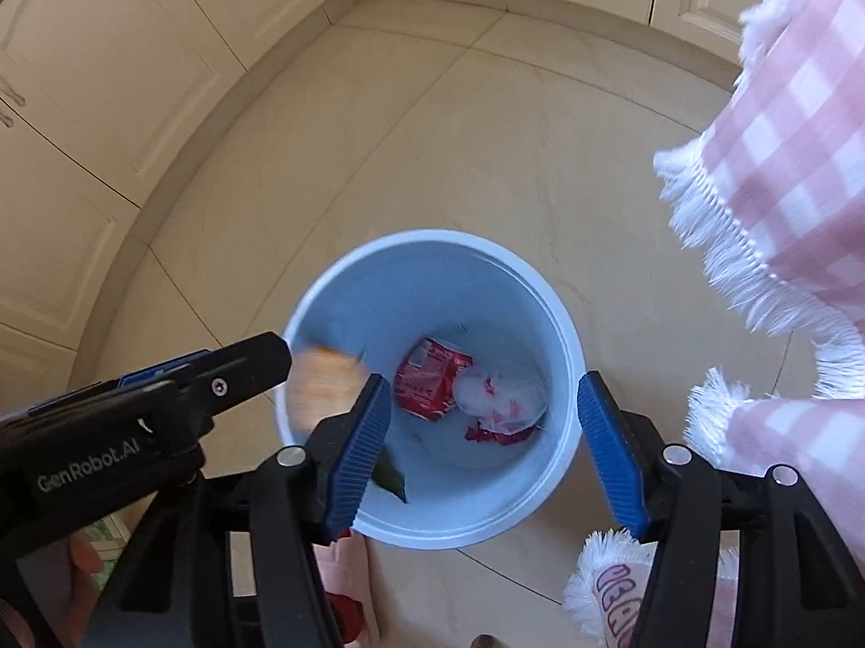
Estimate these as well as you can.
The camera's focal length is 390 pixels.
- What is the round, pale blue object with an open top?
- It is a bin.
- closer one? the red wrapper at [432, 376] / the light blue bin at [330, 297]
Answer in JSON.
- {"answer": "light blue bin"}
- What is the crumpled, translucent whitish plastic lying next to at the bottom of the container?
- The translucent whitish plastic is lying next to a red package.
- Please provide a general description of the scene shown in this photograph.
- The photograph looks down at a tiled beige floor bordered by cream cabinets, with an open container holding some discarded items at the centre. A black gripper with blue pads extends into view from the bottom, and a blurred tan object appears near its left jaw. Pink and white checked fabric with a white fringe is visible on the right.
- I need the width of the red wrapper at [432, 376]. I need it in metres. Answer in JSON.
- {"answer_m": 0.075}
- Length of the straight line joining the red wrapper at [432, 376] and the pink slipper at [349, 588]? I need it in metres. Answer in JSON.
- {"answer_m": 0.344}
